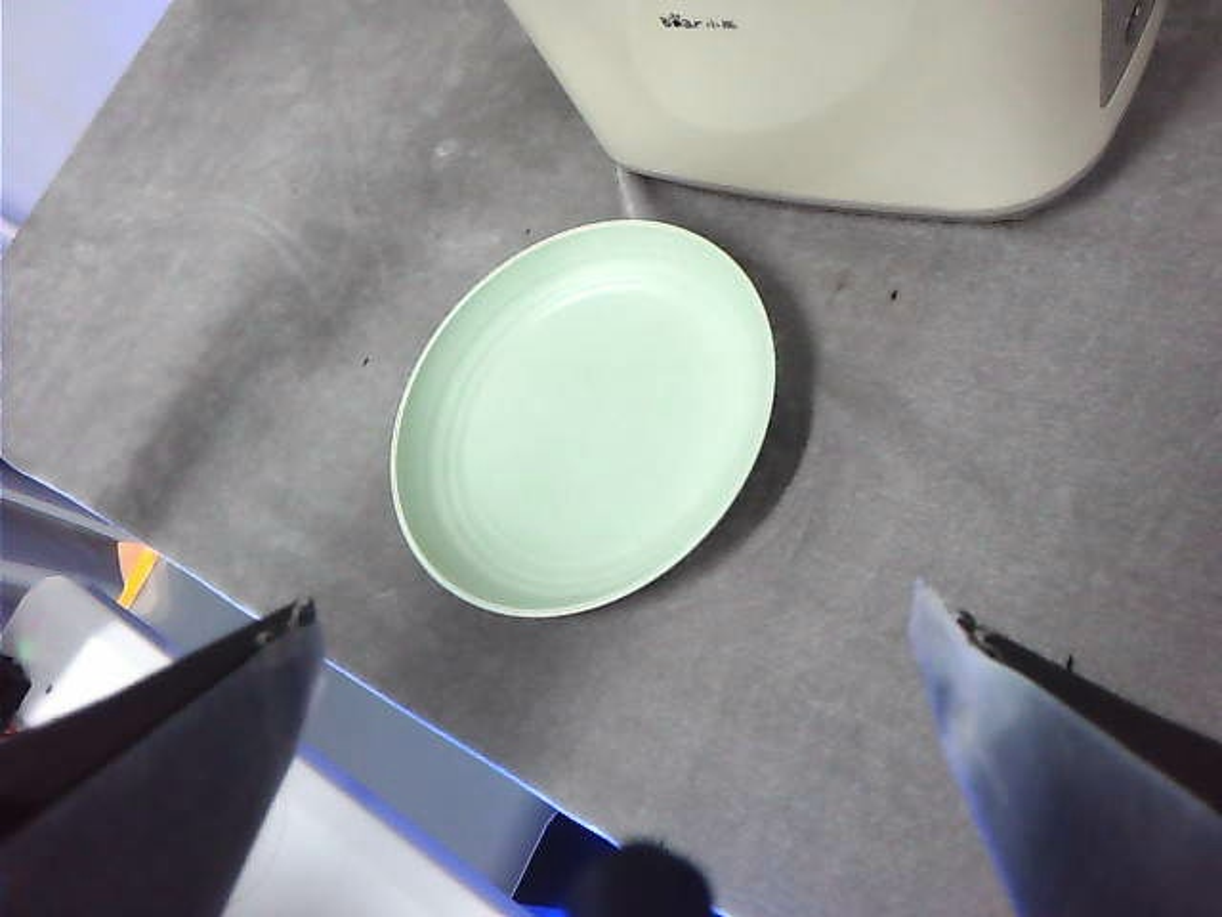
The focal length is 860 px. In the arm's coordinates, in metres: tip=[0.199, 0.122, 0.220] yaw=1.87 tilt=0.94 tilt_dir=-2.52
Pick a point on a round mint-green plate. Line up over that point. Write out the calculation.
Round mint-green plate: at (587, 409)
Spot straight below the gripper: (854, 796)
Error right in the picture: about -0.104 m
Error up in the picture: about 0.175 m
Picture right, in the arm's axes = (cos(yaw), sin(yaw)) = (cos(1.87), sin(1.87)) = (-0.295, 0.956)
Picture up, in the arm's axes = (-sin(yaw), cos(yaw)) = (-0.956, -0.295)
Move = error right * picture right + error up * picture up = -0.104 * (-0.295, 0.956) + 0.175 * (-0.956, -0.295) = (-0.137, -0.151) m
Target = tip + move = (0.199, 0.122) + (-0.137, -0.151) = (0.062, -0.029) m
Distance to move = sqrt((-0.137)^2 + (-0.151)^2) = 0.204 m
Lined up to begin with (within 0.02 m)? 0.204 >= 0.02, so no
